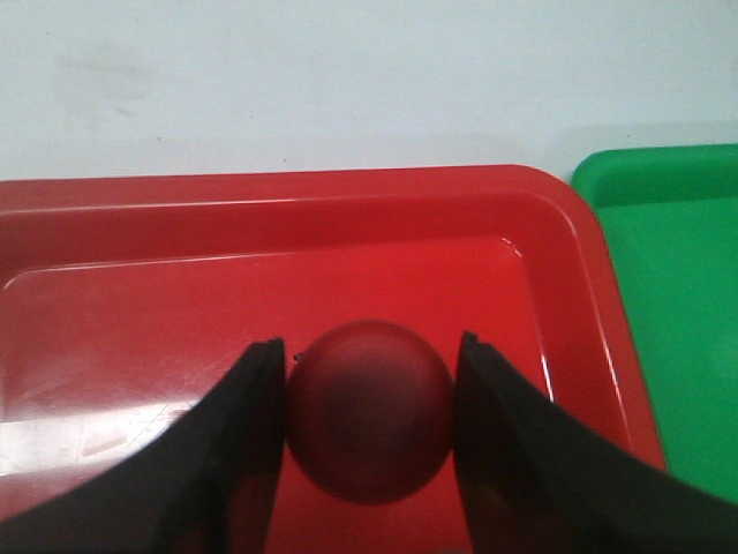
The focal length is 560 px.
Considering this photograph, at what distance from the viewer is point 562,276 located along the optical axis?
9.76 inches

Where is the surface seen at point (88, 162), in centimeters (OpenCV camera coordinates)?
(-11.8, -3.7, 23.9)

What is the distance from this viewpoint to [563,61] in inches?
12.36

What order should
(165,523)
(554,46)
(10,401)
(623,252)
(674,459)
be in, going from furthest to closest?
(554,46) > (623,252) > (674,459) > (10,401) > (165,523)

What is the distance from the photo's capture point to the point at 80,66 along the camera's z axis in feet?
0.825

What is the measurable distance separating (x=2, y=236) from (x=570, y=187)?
0.224 metres

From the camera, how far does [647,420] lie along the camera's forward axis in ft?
0.736

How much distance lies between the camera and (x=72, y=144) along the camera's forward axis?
0.786 feet

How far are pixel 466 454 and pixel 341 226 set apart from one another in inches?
5.54

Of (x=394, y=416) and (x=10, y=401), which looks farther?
(x=10, y=401)

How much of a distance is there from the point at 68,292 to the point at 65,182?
4.5cm

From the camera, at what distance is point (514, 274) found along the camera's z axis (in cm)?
26.5

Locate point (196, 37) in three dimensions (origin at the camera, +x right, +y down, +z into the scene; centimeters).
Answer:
(-8.2, -10.1, 26.9)

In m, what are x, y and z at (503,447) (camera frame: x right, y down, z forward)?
(0.021, 0.030, 0.088)

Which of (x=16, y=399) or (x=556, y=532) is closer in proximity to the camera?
(x=556, y=532)

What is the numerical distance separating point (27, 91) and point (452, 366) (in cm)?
21.7

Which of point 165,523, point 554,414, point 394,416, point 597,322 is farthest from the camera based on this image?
point 597,322

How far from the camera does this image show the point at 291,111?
10.54 inches

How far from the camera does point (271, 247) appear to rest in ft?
0.787

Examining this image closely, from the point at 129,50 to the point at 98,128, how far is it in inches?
1.66

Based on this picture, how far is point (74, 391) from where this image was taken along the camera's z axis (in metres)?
0.211

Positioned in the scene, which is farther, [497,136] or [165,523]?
[497,136]

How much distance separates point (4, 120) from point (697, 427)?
1.089 ft
